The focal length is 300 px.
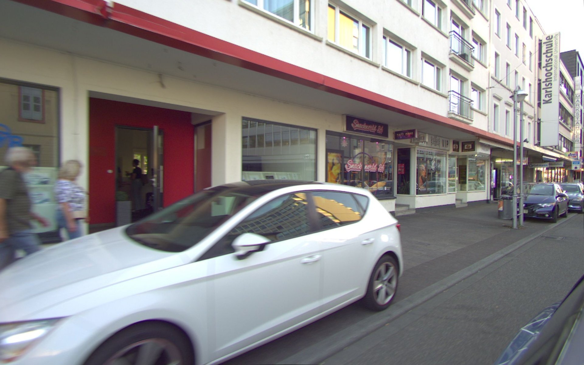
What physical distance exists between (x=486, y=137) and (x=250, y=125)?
11136 millimetres

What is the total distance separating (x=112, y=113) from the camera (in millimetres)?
7059

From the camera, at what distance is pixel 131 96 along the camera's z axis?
5.58 metres

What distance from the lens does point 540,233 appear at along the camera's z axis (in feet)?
27.8

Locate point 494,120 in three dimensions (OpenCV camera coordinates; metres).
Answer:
(13.23, -3.57, 19.35)

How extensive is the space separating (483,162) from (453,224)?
37.7 feet

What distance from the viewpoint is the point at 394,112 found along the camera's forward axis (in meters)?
9.53

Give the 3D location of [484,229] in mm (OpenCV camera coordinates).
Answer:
(5818, 1424, 8930)

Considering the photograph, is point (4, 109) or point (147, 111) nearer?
point (147, 111)

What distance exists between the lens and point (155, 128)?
7.73 m

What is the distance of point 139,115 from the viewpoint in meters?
7.41

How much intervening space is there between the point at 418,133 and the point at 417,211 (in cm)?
314

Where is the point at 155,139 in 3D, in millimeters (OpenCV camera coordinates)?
(-3420, -991, 7769)

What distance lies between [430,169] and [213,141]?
12.0m

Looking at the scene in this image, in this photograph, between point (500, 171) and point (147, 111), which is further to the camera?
point (500, 171)

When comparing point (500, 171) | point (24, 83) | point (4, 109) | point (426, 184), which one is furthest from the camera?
point (500, 171)

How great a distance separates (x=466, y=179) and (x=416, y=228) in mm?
10121

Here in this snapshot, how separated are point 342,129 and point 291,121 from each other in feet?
6.97

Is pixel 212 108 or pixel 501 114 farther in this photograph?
pixel 501 114

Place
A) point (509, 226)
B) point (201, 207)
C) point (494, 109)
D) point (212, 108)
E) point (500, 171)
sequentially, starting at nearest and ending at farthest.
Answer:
point (201, 207), point (212, 108), point (509, 226), point (494, 109), point (500, 171)

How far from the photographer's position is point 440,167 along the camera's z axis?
48.1 feet

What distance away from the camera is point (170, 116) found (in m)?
7.93

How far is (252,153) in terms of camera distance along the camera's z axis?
11.6 metres
